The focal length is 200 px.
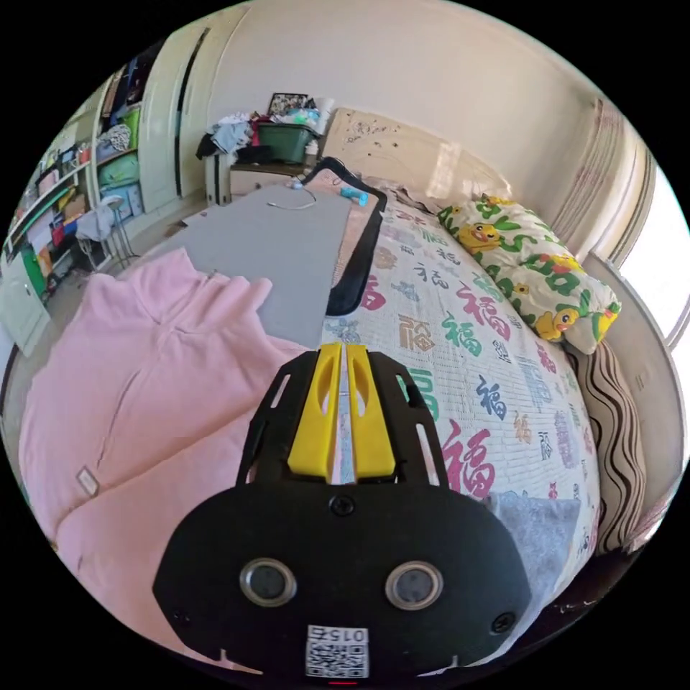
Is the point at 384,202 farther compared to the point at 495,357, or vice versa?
the point at 384,202

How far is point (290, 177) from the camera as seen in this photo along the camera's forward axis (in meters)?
1.055

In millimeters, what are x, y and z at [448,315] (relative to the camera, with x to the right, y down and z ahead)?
(251, -83, 442)

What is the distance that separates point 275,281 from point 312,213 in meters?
0.449

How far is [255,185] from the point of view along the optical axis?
3.635ft

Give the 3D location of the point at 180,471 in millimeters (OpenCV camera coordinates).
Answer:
(-169, 125, 148)

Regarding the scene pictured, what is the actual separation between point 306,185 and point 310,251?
0.813 meters

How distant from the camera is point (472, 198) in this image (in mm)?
1236

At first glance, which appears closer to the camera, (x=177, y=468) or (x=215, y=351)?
(x=177, y=468)

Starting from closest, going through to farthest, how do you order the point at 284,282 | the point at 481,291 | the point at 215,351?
the point at 215,351
the point at 284,282
the point at 481,291

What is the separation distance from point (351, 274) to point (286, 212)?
40.6cm

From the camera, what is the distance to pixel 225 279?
0.300m

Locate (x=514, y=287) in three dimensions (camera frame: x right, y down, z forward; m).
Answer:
(0.683, -0.249, 0.622)

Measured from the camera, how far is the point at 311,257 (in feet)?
1.449

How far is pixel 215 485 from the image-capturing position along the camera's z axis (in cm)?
15.4

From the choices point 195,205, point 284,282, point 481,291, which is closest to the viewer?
point 284,282

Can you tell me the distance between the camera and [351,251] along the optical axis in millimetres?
507

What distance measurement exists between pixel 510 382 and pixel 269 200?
984 millimetres

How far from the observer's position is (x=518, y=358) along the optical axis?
42.7 cm

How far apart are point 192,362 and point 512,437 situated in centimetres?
52.9

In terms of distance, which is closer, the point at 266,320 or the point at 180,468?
the point at 180,468

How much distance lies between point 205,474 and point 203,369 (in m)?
0.124

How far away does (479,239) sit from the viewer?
0.773m
